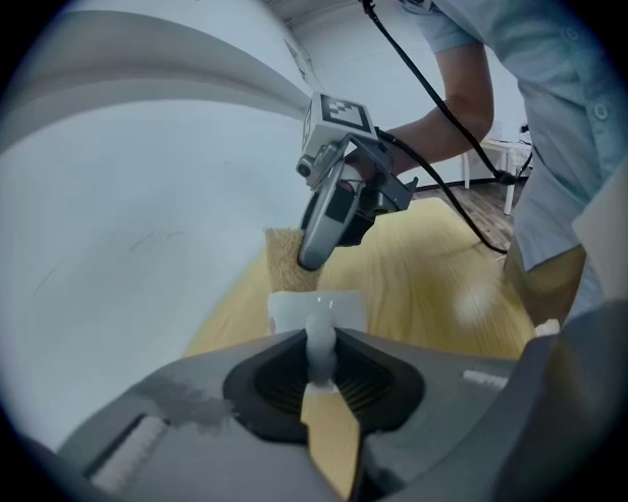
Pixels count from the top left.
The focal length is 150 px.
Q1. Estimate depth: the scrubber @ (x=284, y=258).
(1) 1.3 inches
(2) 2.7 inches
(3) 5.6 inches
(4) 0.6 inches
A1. (3)

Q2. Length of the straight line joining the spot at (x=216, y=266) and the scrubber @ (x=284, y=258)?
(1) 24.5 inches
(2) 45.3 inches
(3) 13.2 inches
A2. (3)

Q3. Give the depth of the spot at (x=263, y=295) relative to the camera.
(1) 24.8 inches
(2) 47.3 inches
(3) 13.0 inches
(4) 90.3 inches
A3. (3)

